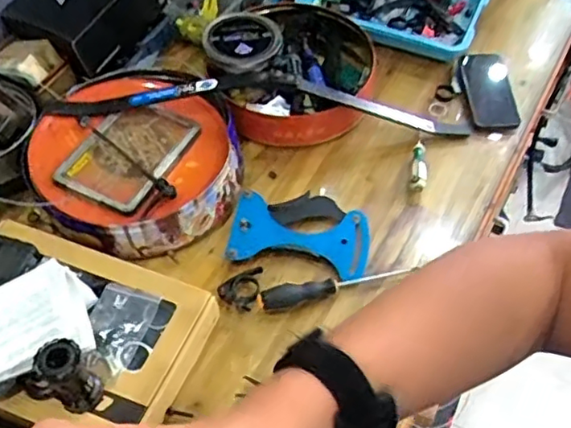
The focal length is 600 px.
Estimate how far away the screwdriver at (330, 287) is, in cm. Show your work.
Edges: (266, 312), (412, 269)
Physical size parallel to the image plane: about 20.5 cm
Size in the image = sqrt((412 - 266)^2 + (312 - 269)^2) = 152 px
Distance from the camera = focal length * physical size / size in the image = 600 * 20.5 / 152 = 80.9 cm
